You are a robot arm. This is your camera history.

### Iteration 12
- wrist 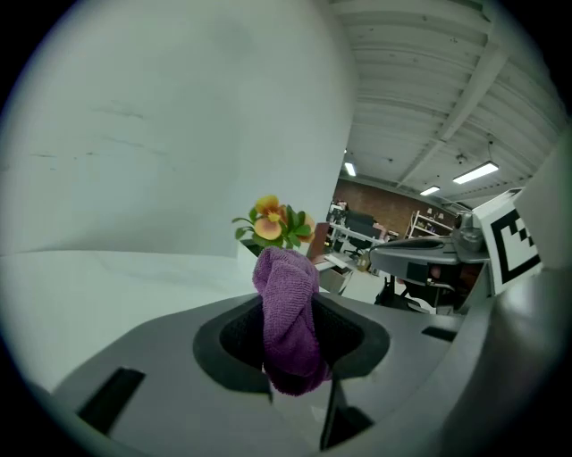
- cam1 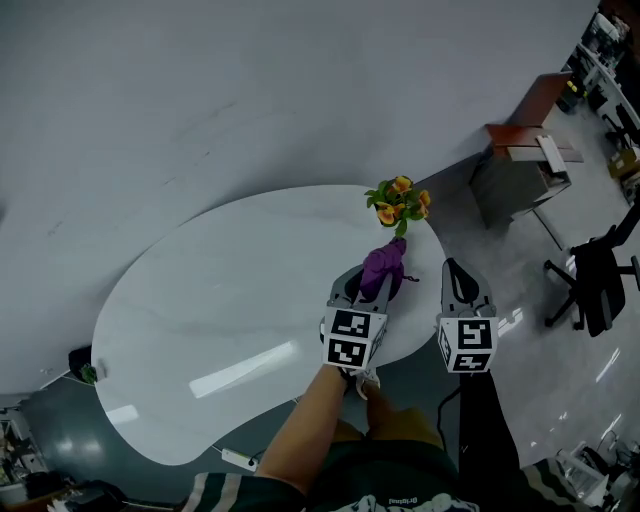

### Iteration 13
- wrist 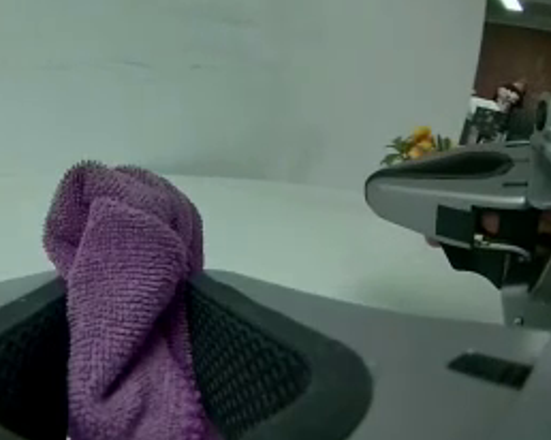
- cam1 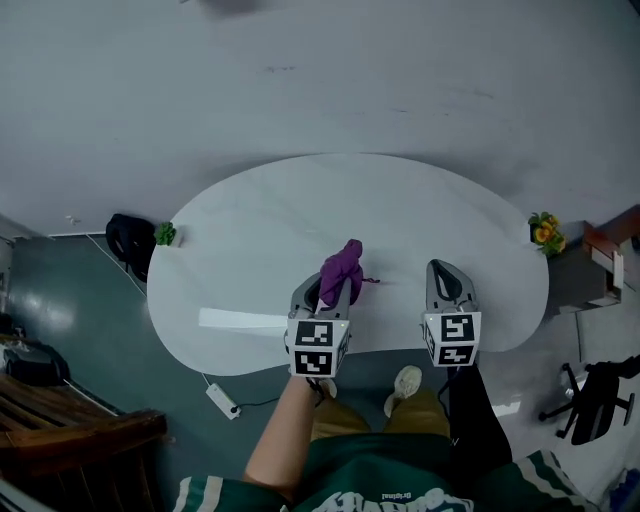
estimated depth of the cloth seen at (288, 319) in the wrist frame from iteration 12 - 0.07 m
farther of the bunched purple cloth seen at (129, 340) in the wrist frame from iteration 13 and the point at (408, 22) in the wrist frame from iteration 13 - the point at (408, 22) in the wrist frame from iteration 13
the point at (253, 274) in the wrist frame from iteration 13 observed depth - 0.37 m
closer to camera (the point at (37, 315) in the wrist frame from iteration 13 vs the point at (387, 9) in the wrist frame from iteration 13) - the point at (37, 315) in the wrist frame from iteration 13
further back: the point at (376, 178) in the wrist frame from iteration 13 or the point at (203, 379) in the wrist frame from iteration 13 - the point at (376, 178) in the wrist frame from iteration 13
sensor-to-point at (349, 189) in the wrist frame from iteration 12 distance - 4.49 m
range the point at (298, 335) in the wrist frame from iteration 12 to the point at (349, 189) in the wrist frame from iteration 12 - 5.11 m
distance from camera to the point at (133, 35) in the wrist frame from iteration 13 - 0.36 m
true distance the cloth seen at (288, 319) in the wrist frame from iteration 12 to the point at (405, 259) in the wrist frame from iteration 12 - 0.12 m
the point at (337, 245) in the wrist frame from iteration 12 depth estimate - 3.55 m
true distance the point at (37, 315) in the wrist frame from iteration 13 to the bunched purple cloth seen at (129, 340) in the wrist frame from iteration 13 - 0.03 m
